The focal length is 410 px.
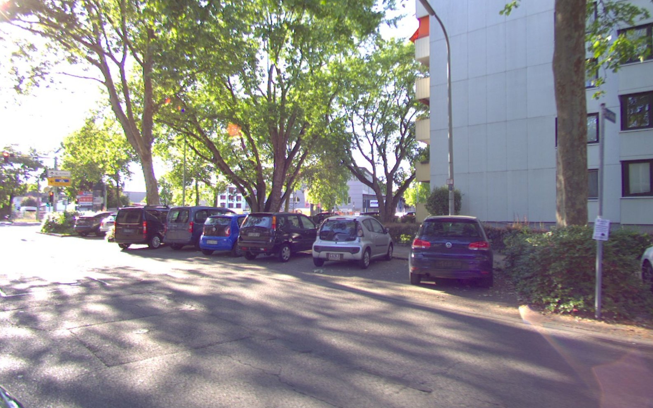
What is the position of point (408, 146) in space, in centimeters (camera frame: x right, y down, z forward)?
(1011, -692, 5024)

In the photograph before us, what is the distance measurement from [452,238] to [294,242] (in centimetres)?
619

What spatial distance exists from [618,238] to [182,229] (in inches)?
559

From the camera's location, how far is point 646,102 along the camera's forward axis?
16.7 metres

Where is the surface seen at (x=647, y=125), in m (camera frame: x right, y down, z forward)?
(13.18, -3.14, 16.58)

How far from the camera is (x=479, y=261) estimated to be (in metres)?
7.88

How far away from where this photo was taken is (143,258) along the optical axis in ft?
47.1

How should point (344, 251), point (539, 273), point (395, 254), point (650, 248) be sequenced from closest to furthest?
1. point (539, 273)
2. point (650, 248)
3. point (344, 251)
4. point (395, 254)

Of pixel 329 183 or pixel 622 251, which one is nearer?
pixel 622 251

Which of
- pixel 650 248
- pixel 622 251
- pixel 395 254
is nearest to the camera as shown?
pixel 622 251

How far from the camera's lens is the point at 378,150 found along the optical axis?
48675 millimetres

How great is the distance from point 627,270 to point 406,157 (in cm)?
4338

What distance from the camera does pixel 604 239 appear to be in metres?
6.33

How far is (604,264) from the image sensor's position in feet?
20.8

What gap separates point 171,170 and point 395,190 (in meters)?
29.6

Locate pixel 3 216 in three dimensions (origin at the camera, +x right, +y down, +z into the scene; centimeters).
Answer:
(-5201, 191, 6786)

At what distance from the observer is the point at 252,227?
42.9 ft

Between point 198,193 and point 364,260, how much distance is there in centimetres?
6342

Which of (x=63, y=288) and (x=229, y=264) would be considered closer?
(x=63, y=288)

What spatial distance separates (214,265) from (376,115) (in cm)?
3355

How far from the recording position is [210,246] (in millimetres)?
14429

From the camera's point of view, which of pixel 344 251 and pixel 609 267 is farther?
pixel 344 251

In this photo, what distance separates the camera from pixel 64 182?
1368 inches
